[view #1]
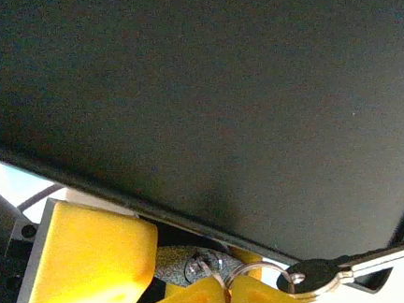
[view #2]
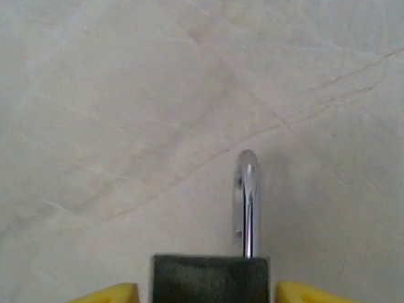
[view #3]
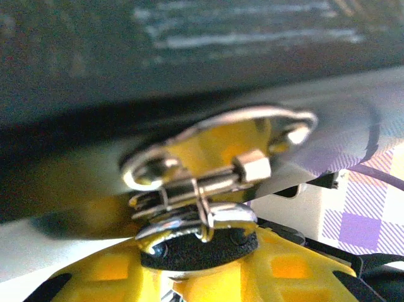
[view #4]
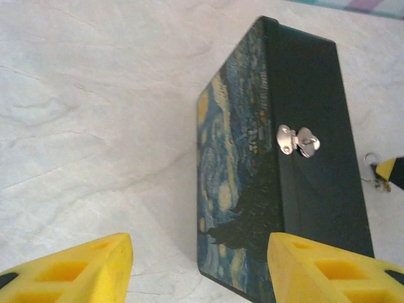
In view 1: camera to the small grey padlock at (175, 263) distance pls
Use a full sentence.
The picture puts the small grey padlock at (175, 263) at a depth of 10.8 cm.
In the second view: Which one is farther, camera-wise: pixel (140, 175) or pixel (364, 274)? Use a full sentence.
Between pixel (140, 175) and pixel (364, 274), the one lying at greater depth is pixel (140, 175).
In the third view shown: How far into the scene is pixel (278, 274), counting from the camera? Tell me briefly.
Pixel (278, 274) has a depth from the camera of 7.0 cm.
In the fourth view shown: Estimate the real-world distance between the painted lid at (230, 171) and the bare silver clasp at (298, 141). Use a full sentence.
The vector from the painted lid at (230, 171) to the bare silver clasp at (298, 141) has a length of 7.8 cm.
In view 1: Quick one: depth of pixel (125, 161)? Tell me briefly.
Looking through the camera, pixel (125, 161) is about 9.6 cm away.
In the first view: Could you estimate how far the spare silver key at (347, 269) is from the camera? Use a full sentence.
From where the picture was taken, the spare silver key at (347, 269) is about 9.5 cm away.
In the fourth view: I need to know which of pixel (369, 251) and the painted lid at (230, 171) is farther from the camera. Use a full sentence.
Of the pair pixel (369, 251) and the painted lid at (230, 171), the one farther out is the painted lid at (230, 171).
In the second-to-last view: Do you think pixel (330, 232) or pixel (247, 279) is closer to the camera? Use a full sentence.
For pixel (330, 232) versus pixel (247, 279), closer to the camera is pixel (247, 279).
